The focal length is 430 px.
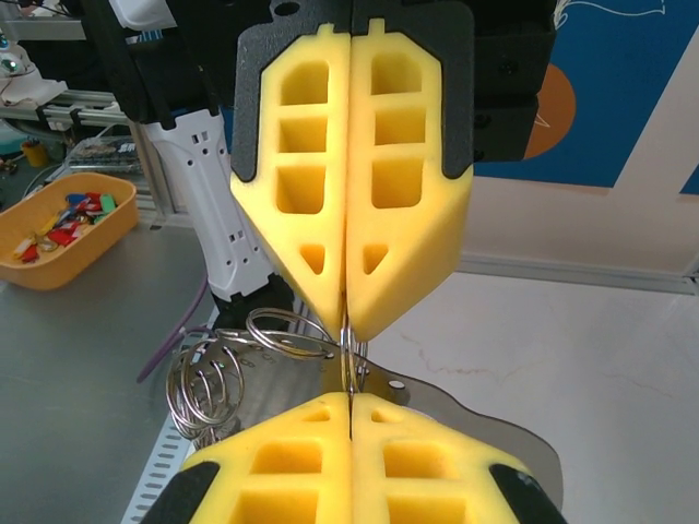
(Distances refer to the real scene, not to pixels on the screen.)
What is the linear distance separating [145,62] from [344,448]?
389 millimetres

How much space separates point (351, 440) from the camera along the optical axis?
0.070 metres

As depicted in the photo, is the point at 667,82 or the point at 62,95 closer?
the point at 667,82

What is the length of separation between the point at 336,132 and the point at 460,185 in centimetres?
2.7

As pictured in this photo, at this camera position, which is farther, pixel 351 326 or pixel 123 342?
pixel 123 342

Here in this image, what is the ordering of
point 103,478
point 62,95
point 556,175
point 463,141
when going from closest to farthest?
point 463,141, point 103,478, point 556,175, point 62,95

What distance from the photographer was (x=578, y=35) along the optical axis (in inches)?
22.29

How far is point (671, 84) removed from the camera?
0.596 metres

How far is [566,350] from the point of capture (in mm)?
619

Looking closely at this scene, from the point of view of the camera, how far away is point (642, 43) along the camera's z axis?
0.565 m

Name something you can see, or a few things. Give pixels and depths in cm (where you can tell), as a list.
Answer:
- orange bin (104, 234): 70.6 cm
- keyring (350, 347)

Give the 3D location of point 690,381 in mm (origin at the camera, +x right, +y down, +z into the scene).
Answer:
(476, 166, 589)

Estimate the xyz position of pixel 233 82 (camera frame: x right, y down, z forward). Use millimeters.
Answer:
(-35, -55, 130)

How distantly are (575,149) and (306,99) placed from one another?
27.53 inches

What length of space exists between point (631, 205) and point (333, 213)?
820 mm

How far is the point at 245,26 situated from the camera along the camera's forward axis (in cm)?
11.3

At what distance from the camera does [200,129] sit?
40.1 centimetres

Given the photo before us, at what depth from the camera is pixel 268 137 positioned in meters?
0.090
